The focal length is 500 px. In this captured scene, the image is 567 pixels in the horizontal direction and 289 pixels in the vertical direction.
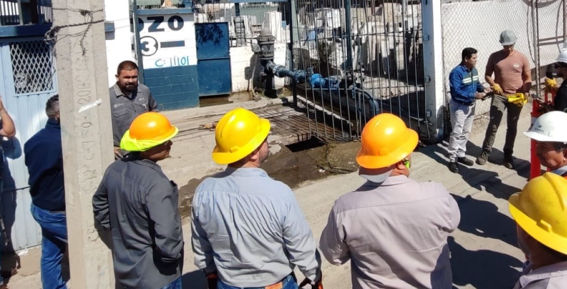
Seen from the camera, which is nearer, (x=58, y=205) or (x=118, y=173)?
(x=118, y=173)

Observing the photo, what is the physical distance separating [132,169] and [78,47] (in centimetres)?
71

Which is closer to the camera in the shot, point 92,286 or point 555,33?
point 92,286

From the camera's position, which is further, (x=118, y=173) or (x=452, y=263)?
(x=452, y=263)

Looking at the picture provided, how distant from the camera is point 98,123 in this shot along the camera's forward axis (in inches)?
109

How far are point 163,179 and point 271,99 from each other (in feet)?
32.6

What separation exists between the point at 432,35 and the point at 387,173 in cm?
520

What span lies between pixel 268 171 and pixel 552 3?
301 inches

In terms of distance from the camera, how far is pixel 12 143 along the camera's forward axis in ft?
16.0

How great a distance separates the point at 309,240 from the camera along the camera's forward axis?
2.63 metres

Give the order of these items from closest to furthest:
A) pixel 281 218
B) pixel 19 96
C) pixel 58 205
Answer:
pixel 281 218, pixel 58 205, pixel 19 96

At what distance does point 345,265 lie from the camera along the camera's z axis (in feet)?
15.0

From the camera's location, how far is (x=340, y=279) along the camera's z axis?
4.41 metres

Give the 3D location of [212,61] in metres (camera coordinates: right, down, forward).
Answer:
(-1.82, -2.13, 12.87)

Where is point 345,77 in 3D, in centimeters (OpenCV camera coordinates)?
(100, -108, 795)

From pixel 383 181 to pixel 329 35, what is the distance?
6702 millimetres

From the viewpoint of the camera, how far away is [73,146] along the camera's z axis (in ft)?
9.00

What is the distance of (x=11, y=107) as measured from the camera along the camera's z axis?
16.0ft

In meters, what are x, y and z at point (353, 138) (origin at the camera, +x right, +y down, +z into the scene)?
(1.13, -0.10, 7.91)

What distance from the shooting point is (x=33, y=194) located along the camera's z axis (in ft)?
12.9

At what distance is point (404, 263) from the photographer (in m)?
2.30

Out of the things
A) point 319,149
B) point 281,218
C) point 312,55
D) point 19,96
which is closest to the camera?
point 281,218

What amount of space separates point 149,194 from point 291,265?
0.87m
